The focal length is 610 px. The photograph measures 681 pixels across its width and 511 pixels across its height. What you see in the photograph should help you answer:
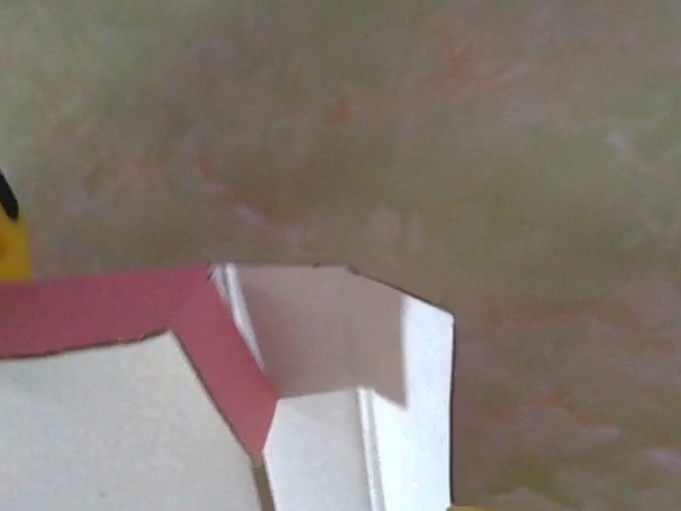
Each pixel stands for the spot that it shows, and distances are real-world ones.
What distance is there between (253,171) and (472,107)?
0.306ft

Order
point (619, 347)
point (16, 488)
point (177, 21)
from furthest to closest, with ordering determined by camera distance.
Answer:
point (177, 21), point (619, 347), point (16, 488)

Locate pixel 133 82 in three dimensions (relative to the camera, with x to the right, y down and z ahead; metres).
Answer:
(-0.102, -0.085, 0.301)

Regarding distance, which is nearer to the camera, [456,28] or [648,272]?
[648,272]

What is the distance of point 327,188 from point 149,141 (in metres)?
0.095

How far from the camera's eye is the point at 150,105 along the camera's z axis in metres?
0.293

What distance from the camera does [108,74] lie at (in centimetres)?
30.8

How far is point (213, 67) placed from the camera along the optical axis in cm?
28.9

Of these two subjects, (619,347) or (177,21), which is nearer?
(619,347)

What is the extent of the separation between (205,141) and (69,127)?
81 millimetres

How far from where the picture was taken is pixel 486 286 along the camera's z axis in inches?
8.58

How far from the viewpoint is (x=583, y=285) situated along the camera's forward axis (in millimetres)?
209

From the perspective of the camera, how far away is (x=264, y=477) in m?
0.150

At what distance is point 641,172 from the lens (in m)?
0.216

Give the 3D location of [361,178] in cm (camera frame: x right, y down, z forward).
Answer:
(0.8, -3.0, 24.7)

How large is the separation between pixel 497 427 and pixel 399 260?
70 mm

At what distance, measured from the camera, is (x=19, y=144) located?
1.019 ft

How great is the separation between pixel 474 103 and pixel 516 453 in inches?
5.22

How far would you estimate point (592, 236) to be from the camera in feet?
0.700

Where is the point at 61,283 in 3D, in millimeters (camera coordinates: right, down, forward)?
(-61, 6, 132)

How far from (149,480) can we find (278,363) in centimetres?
4.6

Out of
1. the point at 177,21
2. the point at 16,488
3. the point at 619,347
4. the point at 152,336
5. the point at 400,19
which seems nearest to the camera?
the point at 152,336

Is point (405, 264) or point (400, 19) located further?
point (400, 19)
